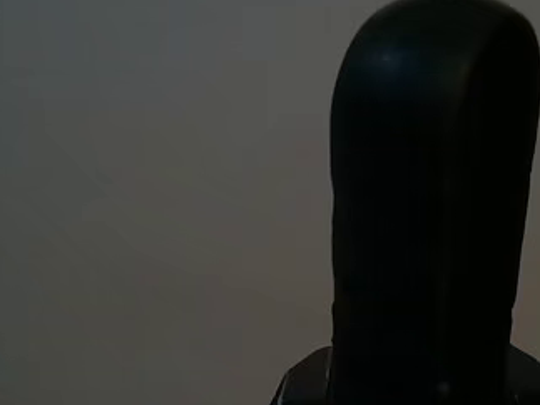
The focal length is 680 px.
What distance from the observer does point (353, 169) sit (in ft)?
0.218

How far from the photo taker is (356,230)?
0.217 ft

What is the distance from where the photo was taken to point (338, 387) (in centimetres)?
7.2

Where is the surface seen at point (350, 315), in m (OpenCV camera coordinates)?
(0.008, 0.011, 0.069)

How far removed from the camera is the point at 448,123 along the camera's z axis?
0.200 ft

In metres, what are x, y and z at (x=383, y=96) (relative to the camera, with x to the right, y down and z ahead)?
(0.011, -0.010, 0.064)

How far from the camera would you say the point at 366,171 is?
0.213ft

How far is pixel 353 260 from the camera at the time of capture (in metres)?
0.067

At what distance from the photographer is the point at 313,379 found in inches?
3.22

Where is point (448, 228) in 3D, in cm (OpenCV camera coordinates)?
(1.7, 0.2, 6.2)

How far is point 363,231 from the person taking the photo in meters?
0.066

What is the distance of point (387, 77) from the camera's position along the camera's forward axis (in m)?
0.064
